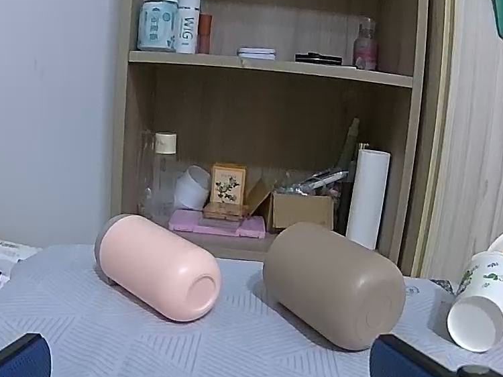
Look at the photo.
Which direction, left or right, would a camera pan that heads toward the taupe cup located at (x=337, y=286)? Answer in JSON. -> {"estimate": "right"}
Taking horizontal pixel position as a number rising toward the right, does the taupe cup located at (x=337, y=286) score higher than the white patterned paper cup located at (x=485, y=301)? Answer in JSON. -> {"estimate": "no"}
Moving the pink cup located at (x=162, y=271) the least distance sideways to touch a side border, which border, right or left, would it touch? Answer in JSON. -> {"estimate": "left"}
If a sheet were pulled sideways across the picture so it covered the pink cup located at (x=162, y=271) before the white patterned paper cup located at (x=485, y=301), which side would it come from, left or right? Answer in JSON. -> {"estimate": "left"}
